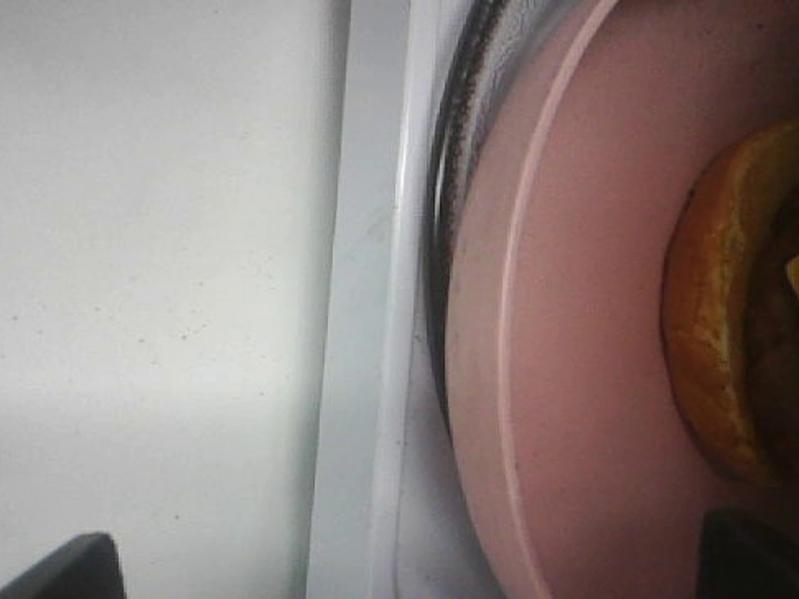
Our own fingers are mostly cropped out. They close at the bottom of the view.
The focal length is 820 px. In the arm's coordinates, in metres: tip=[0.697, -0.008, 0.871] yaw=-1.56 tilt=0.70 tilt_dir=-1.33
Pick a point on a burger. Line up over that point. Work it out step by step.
Burger: at (796, 315)
Going straight down, the gripper lands at: (134, 431)
Offset right in the image ≈ 0.123 m
Offset up in the image ≈ 0.028 m
Image right, in the arm's axes = (cos(yaw), sin(yaw)) = (cos(-1.56), sin(-1.56)) = (0.011, -1.000)
Image up, in the arm's axes = (-sin(yaw), cos(yaw)) = (1.000, 0.011)
Move = offset right * image right + offset up * image up = 0.123 * (0.011, -1.000) + 0.028 * (1.000, 0.011) = (0.029, -0.123) m
Target = tip + move = (0.697, -0.008) + (0.029, -0.123) = (0.726, -0.131) m
Distance to move = sqrt(0.029^2 + (-0.123)^2) = 0.126 m
Lined up to begin with (within 0.02 m)? 0.126 >= 0.02, so no
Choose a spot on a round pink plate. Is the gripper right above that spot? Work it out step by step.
Round pink plate: at (582, 413)
Going straight down, the gripper lands at: (134, 431)
Offset right in the image ≈ 0.098 m
Offset up in the image ≈ -0.001 m
Image right, in the arm's axes = (cos(yaw), sin(yaw)) = (cos(-1.56), sin(-1.56)) = (0.011, -1.000)
Image up, in the arm's axes = (-sin(yaw), cos(yaw)) = (1.000, 0.011)
Move = offset right * image right + offset up * image up = 0.098 * (0.011, -1.000) + (-0.001) * (1.000, 0.011) = (0.000, -0.098) m
Target = tip + move = (0.697, -0.008) + (0.000, -0.098) = (0.697, -0.106) m
Distance to move = sqrt(0.000^2 + (-0.098)^2) = 0.098 m
Lined up (within 0.02 m)? 0.098 >= 0.02, so no
